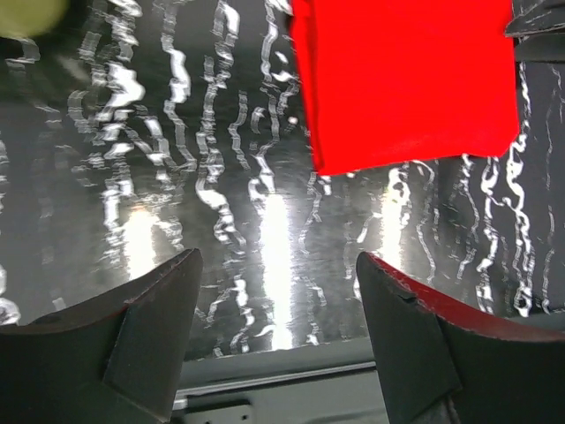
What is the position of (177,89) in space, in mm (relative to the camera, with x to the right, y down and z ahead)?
(-109, -128, 350)

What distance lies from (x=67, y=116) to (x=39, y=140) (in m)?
0.035

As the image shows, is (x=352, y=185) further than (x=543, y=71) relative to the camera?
No

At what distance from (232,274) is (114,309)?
0.973 feet

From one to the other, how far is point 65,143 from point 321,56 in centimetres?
27.1

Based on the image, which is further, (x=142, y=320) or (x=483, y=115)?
(x=483, y=115)

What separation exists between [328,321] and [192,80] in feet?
1.001

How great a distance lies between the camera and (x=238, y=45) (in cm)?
36.1

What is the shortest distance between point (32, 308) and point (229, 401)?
0.224 metres

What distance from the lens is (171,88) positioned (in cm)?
34.9

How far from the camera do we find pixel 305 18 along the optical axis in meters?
0.364

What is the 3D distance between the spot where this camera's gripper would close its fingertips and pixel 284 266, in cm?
24.0

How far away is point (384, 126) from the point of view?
0.376 meters

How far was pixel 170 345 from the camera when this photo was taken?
110mm

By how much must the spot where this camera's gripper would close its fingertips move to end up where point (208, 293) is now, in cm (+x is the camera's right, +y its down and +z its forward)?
(-7.9, 6.5, 22.1)

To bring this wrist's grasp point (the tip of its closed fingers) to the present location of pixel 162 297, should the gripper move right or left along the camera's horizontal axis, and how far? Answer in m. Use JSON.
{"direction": "left", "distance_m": 0.034}

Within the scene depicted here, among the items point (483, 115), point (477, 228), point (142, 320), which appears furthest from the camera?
point (477, 228)

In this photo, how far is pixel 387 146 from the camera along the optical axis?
14.98 inches

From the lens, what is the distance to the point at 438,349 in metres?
0.075

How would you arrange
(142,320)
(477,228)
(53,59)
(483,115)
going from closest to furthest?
1. (142,320)
2. (53,59)
3. (483,115)
4. (477,228)

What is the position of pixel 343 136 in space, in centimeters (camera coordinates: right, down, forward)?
(6.4, -8.5, 37.0)

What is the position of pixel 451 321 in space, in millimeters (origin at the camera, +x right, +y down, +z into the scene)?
(36, 23, 73)

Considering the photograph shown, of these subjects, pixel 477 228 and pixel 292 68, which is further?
pixel 477 228

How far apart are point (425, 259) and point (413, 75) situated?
21.6 cm

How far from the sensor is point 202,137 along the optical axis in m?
0.359

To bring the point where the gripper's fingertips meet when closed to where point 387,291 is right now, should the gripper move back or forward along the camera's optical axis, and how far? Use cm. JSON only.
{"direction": "back", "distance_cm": 3.9}

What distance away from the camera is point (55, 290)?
0.337 m
